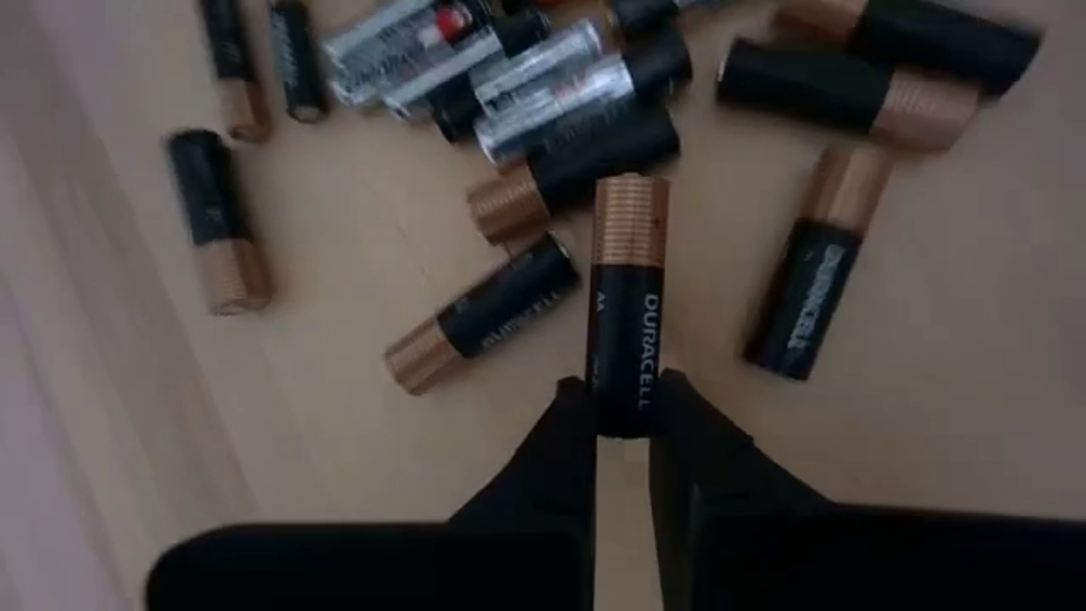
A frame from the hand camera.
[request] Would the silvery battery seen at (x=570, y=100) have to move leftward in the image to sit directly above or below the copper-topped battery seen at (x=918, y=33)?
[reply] no
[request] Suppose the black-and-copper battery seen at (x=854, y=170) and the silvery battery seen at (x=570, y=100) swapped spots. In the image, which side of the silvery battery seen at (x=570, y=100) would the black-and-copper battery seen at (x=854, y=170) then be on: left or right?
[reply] left
